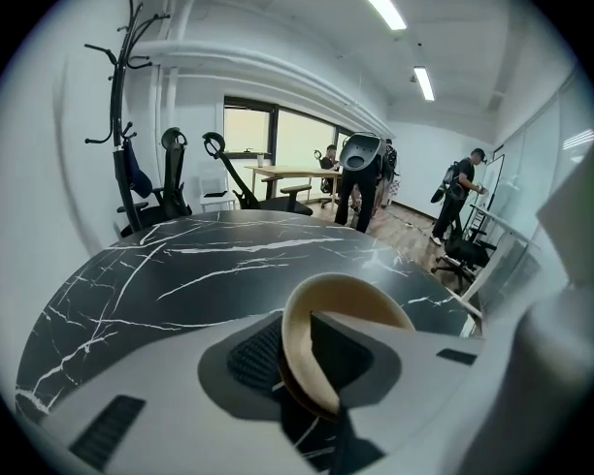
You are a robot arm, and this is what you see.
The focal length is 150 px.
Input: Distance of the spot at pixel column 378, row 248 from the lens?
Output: 32.3 centimetres
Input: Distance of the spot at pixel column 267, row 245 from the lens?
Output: 28.9 centimetres
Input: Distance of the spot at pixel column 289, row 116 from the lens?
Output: 220.9 centimetres
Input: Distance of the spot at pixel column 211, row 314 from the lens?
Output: 14.8 centimetres
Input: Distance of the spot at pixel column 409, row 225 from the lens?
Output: 258.9 centimetres
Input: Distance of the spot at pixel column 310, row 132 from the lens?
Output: 261.1 centimetres
